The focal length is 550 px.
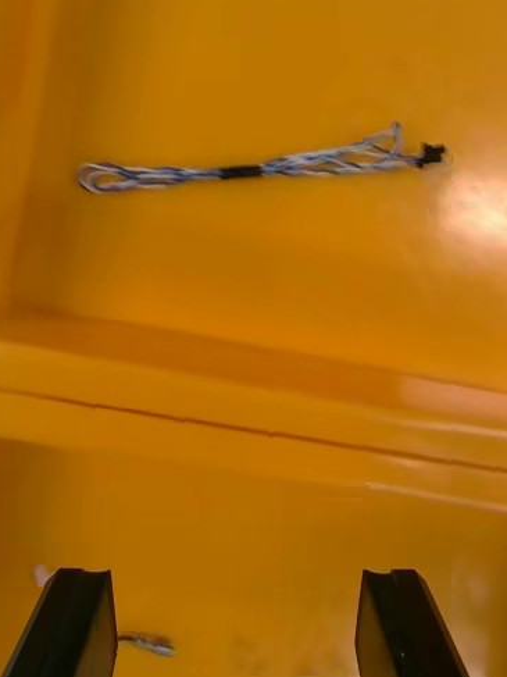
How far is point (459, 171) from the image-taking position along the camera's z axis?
0.816 feet

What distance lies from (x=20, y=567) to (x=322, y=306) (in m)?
0.18

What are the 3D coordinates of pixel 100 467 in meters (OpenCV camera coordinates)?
(-0.069, 0.058, 0.247)

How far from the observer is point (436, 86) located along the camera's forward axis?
0.796 ft

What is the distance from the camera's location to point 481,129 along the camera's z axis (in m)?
0.25

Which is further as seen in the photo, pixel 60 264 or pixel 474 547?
pixel 474 547

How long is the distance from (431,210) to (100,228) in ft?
0.49

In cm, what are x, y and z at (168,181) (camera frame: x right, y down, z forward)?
(-3.6, -6.7, 23.2)

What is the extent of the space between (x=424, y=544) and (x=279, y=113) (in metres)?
0.21

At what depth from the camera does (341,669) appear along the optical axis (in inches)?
10.79

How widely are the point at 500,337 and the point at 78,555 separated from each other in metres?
0.22

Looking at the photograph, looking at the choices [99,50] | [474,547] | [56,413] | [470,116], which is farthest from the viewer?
[474,547]

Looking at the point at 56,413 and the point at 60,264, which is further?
the point at 60,264

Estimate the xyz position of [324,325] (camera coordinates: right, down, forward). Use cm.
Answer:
(3.2, -0.6, 25.1)

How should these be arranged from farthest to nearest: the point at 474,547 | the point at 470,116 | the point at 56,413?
1. the point at 474,547
2. the point at 470,116
3. the point at 56,413

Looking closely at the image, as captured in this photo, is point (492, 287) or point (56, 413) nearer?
point (56, 413)

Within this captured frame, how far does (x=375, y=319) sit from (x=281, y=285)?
4.7 cm

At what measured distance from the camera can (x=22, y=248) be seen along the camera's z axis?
0.23 meters

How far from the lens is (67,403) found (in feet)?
0.58

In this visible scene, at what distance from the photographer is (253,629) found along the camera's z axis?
0.27 meters

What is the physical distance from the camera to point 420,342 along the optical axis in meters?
0.26

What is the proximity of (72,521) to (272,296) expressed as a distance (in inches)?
5.35

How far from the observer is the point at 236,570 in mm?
261
